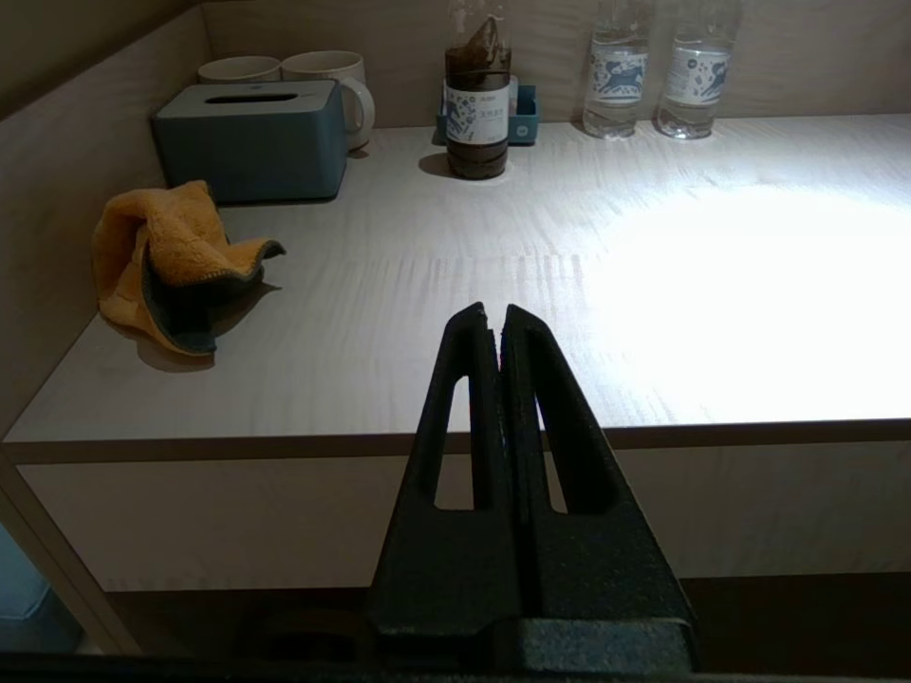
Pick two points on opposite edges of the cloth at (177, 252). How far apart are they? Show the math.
Physical span ~ 12.1 cm
Edge pixels: (126, 325), (213, 203)
Span in pixels = sqrt((213 - 126)**2 + (325 - 203)**2) = 150 px
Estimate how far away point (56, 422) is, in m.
0.383
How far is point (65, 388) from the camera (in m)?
0.410
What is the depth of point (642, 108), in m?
0.755
